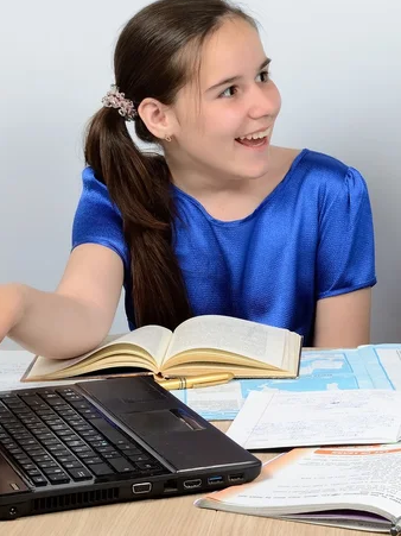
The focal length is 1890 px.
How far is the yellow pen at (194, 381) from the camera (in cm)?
195.0
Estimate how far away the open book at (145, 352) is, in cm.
203.6
